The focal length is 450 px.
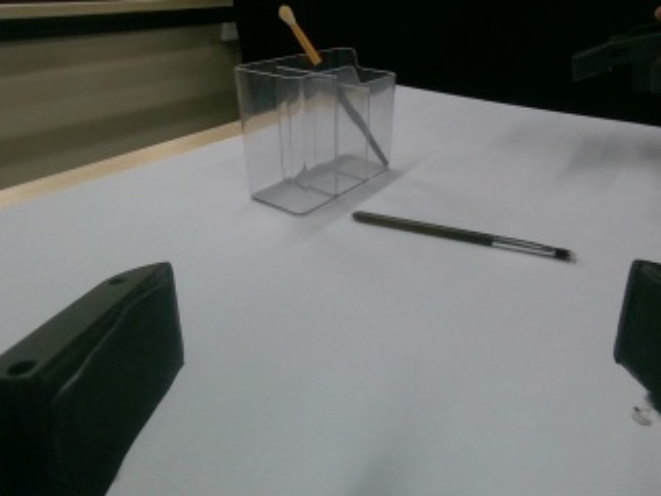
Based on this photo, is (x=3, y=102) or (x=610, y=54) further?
(x=3, y=102)

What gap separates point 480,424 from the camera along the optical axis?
0.593 feet

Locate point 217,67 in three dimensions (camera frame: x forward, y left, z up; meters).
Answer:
(1.681, 0.417, 0.674)

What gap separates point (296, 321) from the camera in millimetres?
238

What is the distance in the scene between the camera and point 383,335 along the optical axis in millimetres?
227

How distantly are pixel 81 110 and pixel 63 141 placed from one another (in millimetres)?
109

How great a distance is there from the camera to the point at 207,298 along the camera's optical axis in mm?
255

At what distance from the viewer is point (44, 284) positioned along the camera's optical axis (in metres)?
0.267

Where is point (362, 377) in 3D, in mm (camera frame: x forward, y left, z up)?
(204, -15, -59)

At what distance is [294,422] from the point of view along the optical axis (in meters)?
0.184

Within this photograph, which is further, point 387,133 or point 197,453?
point 387,133

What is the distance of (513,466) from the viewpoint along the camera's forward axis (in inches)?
6.48

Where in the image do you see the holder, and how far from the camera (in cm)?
[315,129], 31.4 cm

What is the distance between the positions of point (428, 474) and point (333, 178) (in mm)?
234

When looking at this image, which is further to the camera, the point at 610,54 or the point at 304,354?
the point at 610,54

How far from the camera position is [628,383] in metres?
0.197

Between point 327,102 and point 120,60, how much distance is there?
136.9 centimetres

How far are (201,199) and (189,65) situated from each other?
1.422 meters
